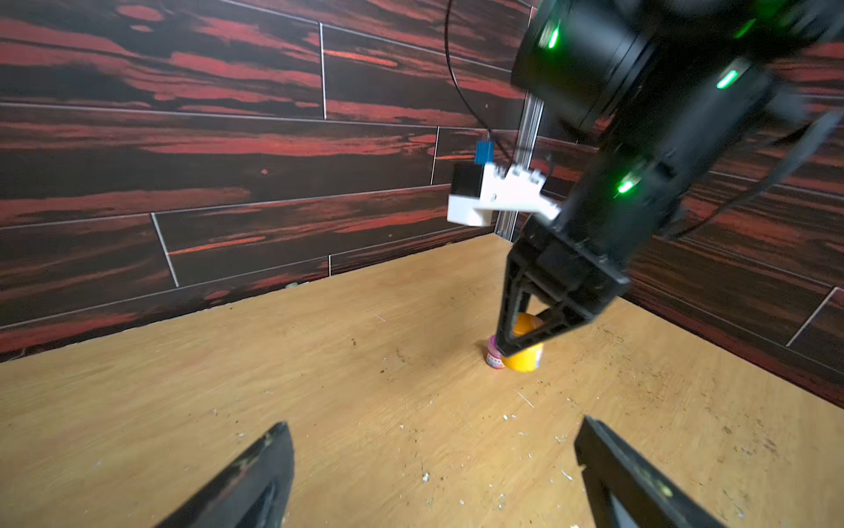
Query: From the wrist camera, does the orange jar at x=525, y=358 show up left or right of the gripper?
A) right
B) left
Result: A)
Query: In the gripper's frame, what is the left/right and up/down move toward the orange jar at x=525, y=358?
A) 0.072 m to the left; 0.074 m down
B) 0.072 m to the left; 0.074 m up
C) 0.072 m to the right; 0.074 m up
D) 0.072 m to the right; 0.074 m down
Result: D)
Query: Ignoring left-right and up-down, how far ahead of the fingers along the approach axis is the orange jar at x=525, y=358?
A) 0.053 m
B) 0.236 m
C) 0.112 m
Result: C)
